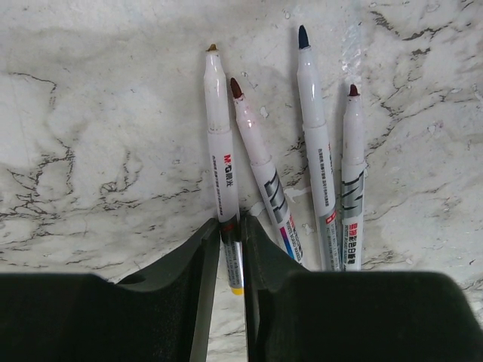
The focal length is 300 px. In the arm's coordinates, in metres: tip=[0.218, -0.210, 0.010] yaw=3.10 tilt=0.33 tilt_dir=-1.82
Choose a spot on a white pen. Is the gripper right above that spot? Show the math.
White pen: pixel (315, 132)
Going straight down, the gripper lands at: (230, 221)
Error right in the image ≈ 0.035 m
Error up in the image ≈ 0.050 m
Image right, in the arm's axes = (cos(yaw), sin(yaw)) = (cos(3.10), sin(3.10)) = (-0.999, 0.042)
Image up, in the arm's axes = (-sin(yaw), cos(yaw)) = (-0.042, -0.999)
Move = error right × image right + error up × image up = 0.035 × (-0.999, 0.042) + 0.050 × (-0.042, -0.999) = (-0.037, -0.048) m
New position = tip + move = (0.218, -0.210) + (-0.037, -0.048) = (0.181, -0.258) m
Distance to move = √((-0.037)² + (-0.048)²) = 0.061 m
Lined up (within 0.02 m)? 0.061 ≥ 0.02, so no
